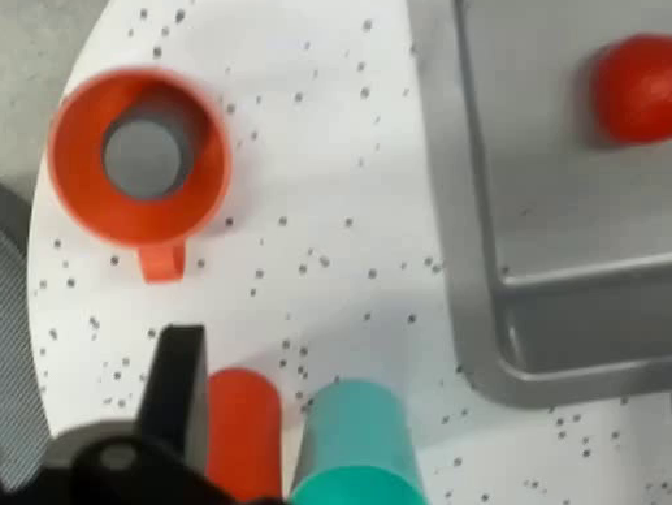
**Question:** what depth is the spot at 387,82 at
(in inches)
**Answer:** Roughly 12.4 in

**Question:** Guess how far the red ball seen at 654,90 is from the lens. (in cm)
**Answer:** Roughly 34.4 cm

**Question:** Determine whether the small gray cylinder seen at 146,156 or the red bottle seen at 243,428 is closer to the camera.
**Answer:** The small gray cylinder

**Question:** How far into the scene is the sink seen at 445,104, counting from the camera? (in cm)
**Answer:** Roughly 31.4 cm

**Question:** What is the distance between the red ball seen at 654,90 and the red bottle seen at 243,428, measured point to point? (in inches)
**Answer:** Roughly 7.4 in

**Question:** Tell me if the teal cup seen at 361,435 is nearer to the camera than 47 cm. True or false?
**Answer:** True

